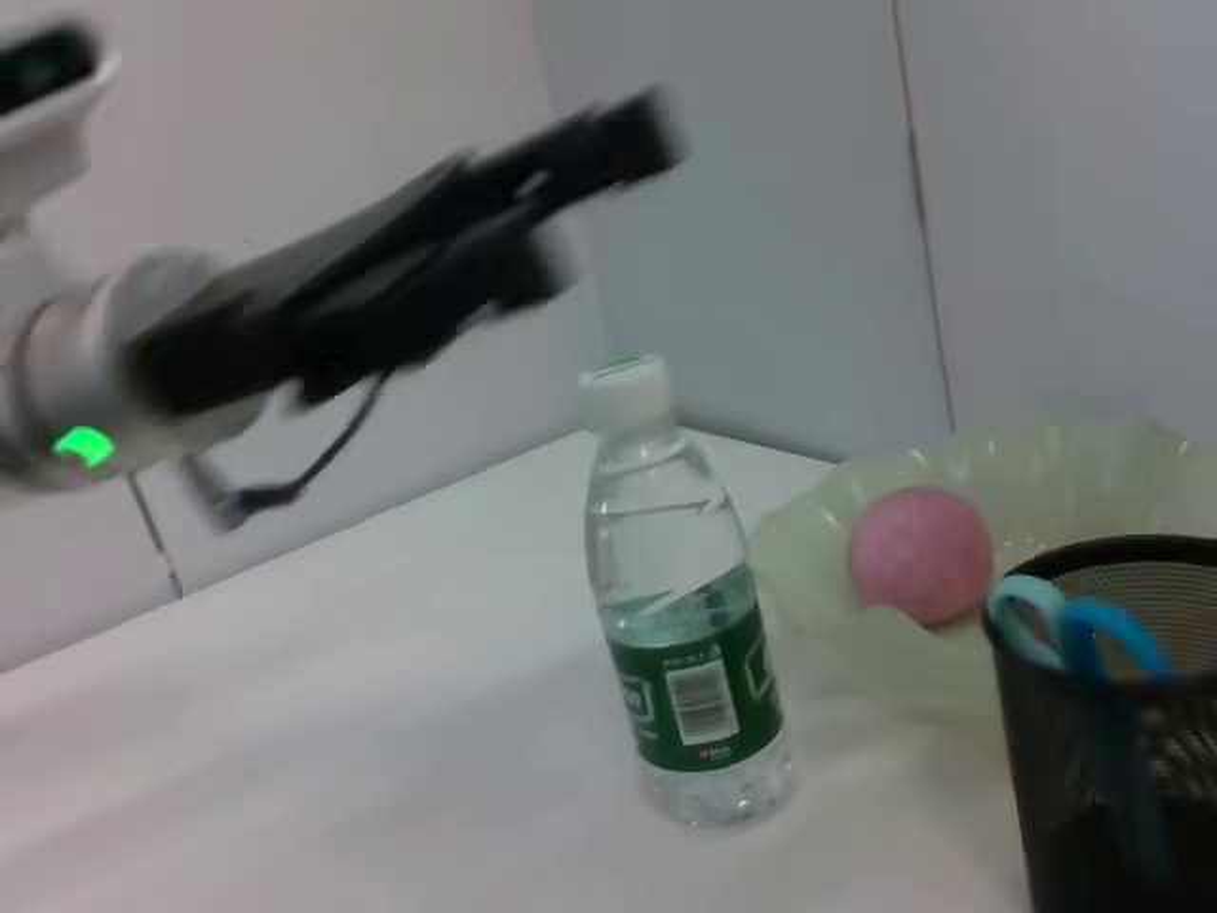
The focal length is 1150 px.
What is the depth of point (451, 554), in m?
0.777
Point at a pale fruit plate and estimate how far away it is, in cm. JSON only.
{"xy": [1050, 485], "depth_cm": 56.2}
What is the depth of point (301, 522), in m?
0.871
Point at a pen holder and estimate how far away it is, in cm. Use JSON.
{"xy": [1113, 759], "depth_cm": 29.9}
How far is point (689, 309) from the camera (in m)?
0.858
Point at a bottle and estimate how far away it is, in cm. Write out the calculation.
Location: (670, 575)
Endpoints: (624, 359), (725, 826)
Apparent span = √((725 − 624)² + (826 − 359)²) = 478 px
True span ≈ 18.1 cm
Depth = focal length × true span / apparent span = 1150 × 18.1 / 478 = 43.5 cm
